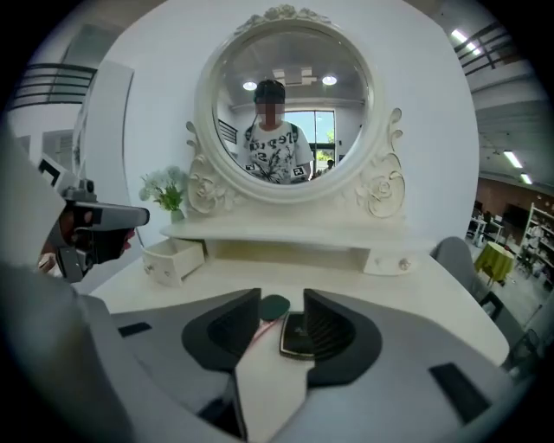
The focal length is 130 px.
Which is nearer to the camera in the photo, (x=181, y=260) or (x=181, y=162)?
(x=181, y=260)

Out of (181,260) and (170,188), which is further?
(170,188)

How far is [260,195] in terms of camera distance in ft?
1.118

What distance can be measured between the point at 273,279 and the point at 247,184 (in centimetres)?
24.5

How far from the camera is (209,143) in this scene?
1.012ft

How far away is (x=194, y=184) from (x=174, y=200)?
0.090 m

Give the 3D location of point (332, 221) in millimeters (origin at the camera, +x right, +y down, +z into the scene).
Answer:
(146, -9, 336)

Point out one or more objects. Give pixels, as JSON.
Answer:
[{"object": "black compact", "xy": [299, 335]}, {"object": "green compact", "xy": [274, 307]}, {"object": "knob", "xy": [405, 263]}]

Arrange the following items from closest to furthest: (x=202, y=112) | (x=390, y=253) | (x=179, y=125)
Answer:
(x=390, y=253), (x=202, y=112), (x=179, y=125)

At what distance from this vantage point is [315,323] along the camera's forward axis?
0.272 feet

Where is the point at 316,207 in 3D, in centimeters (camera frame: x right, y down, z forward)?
(10.0, -4.6, 33.5)

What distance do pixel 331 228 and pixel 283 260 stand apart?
14.4 centimetres

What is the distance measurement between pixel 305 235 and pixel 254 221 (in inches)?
6.41

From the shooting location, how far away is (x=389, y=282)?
0.740 feet

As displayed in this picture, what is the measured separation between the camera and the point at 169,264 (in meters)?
0.214

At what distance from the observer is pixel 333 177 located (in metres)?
0.297

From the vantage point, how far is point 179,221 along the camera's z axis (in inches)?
15.72

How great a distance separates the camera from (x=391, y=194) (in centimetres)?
27.2
